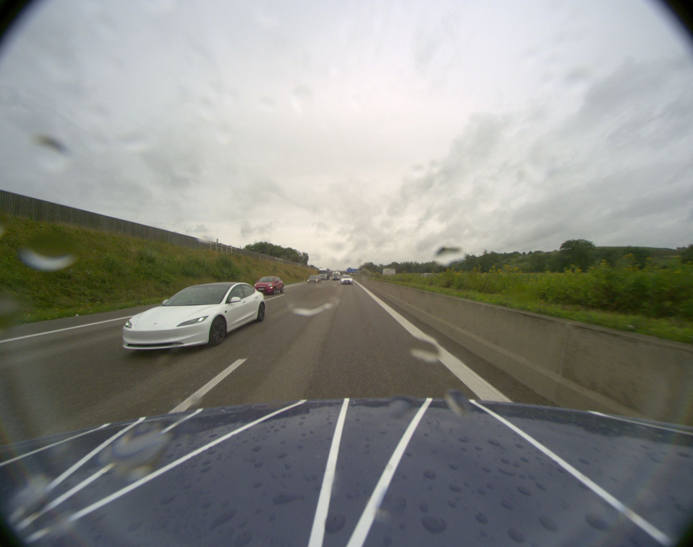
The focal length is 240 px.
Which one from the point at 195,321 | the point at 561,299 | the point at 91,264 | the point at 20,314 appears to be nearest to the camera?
the point at 561,299

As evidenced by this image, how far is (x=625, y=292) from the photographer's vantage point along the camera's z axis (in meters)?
3.89

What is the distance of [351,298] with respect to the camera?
16.7 metres

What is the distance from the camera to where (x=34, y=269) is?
48.8 ft

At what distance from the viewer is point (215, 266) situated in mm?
34317

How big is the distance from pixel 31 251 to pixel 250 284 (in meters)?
23.8

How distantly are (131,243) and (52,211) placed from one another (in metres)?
5.56

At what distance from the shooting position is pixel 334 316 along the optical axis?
9.77 meters

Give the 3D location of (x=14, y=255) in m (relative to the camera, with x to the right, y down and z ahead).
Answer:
(-20.09, -1.07, 14.84)

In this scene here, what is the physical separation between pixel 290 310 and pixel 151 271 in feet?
60.6

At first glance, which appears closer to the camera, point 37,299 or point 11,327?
point 11,327

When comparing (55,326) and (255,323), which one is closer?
(255,323)

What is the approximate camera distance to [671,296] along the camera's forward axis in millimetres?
3275

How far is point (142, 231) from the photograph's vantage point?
30185 millimetres

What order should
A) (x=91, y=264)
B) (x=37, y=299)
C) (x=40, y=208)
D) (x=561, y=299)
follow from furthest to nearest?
(x=40, y=208)
(x=91, y=264)
(x=37, y=299)
(x=561, y=299)

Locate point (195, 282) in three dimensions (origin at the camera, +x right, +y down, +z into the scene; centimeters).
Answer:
(-1658, 97, 2676)

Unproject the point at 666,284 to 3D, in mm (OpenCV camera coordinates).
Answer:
(4578, 158, 3492)

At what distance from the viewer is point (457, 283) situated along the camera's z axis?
9710mm

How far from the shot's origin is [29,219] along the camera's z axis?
61.2ft

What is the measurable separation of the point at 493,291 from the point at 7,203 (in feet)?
105

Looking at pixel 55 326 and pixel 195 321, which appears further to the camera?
pixel 55 326

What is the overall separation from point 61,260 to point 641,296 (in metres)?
27.3

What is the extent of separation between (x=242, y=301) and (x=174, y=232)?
3647 cm
